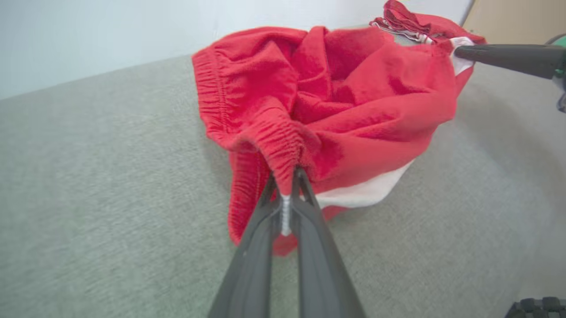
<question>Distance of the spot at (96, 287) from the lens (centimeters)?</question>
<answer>approx. 11.6 cm</answer>
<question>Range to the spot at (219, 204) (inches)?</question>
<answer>approx. 6.0 in</answer>
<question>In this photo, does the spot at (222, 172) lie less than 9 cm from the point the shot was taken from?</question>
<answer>nope</answer>
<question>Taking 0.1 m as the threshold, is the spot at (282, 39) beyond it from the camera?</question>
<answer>yep</answer>
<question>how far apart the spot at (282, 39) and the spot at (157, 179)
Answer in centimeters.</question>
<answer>approx. 15.9 cm</answer>
